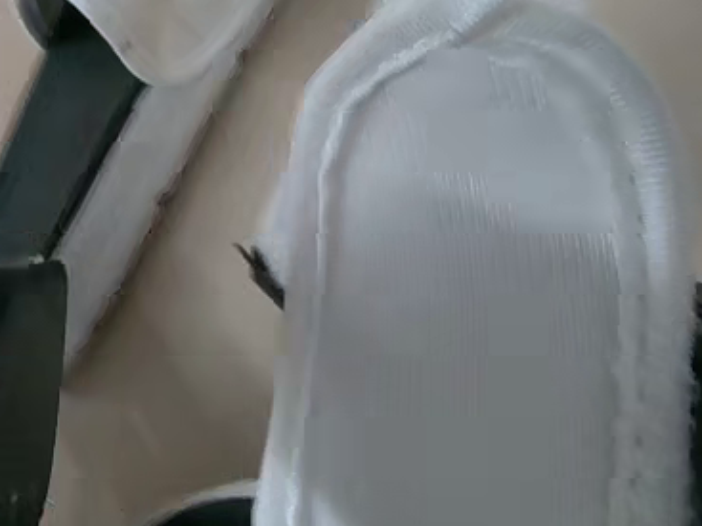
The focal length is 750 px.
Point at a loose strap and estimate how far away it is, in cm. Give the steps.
Location: (492, 471)
Edges: (284, 295), (694, 303)
Apparent size = √((694 - 284)² + (303 - 295)²) = 410 px
Physical size ≈ 4.8 cm
Depth = focal length · physical size / apparent size = 750 · 4.8 / 410 = 8.8 cm
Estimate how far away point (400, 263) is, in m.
0.092
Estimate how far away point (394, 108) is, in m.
0.095
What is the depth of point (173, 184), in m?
0.250
